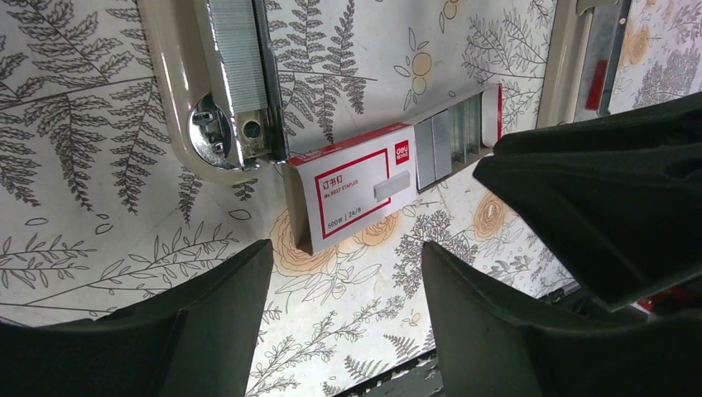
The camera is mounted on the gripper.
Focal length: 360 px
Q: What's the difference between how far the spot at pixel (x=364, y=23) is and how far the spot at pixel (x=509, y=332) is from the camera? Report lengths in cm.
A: 7.9 cm
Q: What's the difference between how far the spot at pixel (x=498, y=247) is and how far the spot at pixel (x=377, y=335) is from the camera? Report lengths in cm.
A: 5.2 cm
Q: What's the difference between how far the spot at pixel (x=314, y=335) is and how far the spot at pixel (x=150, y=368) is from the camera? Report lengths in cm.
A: 13.2 cm
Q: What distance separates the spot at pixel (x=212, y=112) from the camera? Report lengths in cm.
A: 12.2 cm
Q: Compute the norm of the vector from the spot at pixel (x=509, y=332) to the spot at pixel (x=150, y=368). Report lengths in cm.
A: 6.5 cm
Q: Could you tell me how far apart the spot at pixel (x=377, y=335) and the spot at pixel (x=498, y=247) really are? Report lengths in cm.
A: 12.1 cm
